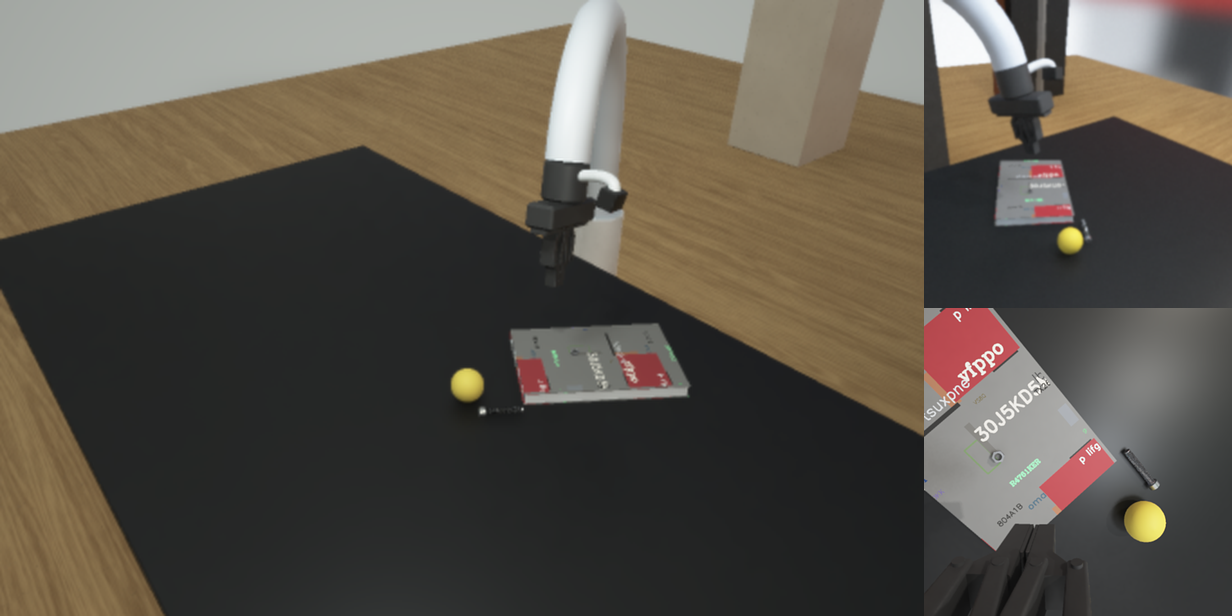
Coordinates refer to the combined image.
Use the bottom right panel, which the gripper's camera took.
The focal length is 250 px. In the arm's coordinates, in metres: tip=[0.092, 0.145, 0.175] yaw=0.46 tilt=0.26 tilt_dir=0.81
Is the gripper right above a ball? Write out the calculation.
Ball: at (1144, 521)
Spot straight below the gripper: (1028, 481)
Gap right in the picture ≈ 0.111 m
Gap up in the picture ≈ -0.043 m
Picture right, in the arm's axes = (cos(yaw), sin(yaw)) = (cos(0.46), sin(0.46)) = (0.896, 0.444)
Picture up, in the arm's axes = (-sin(yaw), cos(yaw)) = (-0.444, 0.896)
Move = gap right * picture right + gap up * picture up = 0.111 * (0.896, 0.444) + (-0.043) * (-0.444, 0.896) = (0.119, 0.011) m
Target = tip + move = (0.092, 0.145) + (0.119, 0.011) = (0.211, 0.156) m
Distance to move = sqrt(0.119^2 + 0.011^2) = 0.120 m
Lined up (within 0.02 m)? 0.120 >= 0.02, so no
